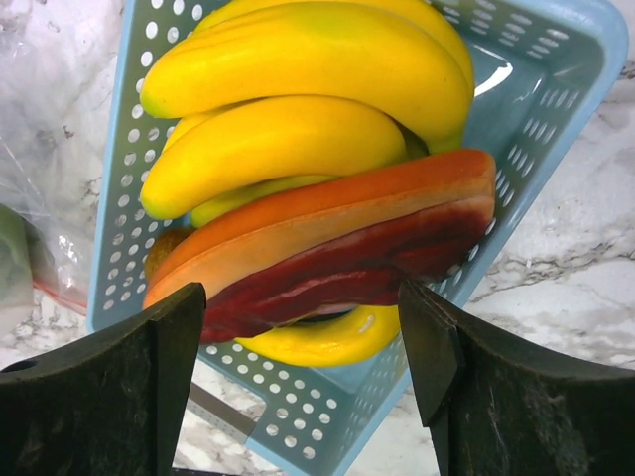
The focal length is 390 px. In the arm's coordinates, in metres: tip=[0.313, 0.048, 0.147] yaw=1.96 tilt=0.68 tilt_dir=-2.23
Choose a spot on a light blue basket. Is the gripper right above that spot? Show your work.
Light blue basket: pixel (550, 57)
Where the gripper would land: (332, 257)
Error right in the image ≈ 0.086 m
Error up in the image ≈ 0.088 m
Image right, in the arm's axes = (cos(yaw), sin(yaw)) = (cos(1.96), sin(1.96)) = (-0.379, 0.925)
Image up, in the arm's axes = (-sin(yaw), cos(yaw)) = (-0.925, -0.379)
Move = error right × image right + error up × image up = 0.086 × (-0.379, 0.925) + 0.088 × (-0.925, -0.379) = (-0.114, 0.046) m
Goal = tip + move = (0.313, 0.048) + (-0.114, 0.046) = (0.199, 0.094) m
Length of the move = √((-0.114)² + 0.046²) = 0.123 m
Lined up (within 0.02 m)? 0.123 ≥ 0.02, so no
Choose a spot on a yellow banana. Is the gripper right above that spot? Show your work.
Yellow banana: pixel (353, 52)
Where the gripper would land: (332, 257)
Error right in the image ≈ 0.009 m
Error up in the image ≈ 0.086 m
Image right, in the arm's axes = (cos(yaw), sin(yaw)) = (cos(1.96), sin(1.96)) = (-0.379, 0.925)
Image up, in the arm's axes = (-sin(yaw), cos(yaw)) = (-0.925, -0.379)
Move = error right × image right + error up × image up = 0.009 × (-0.379, 0.925) + 0.086 × (-0.925, -0.379) = (-0.083, -0.024) m
Goal = tip + move = (0.313, 0.048) + (-0.083, -0.024) = (0.230, 0.024) m
Length of the move = √((-0.083)² + (-0.024)²) = 0.086 m
Lined up (within 0.02 m)? 0.086 ≥ 0.02, so no
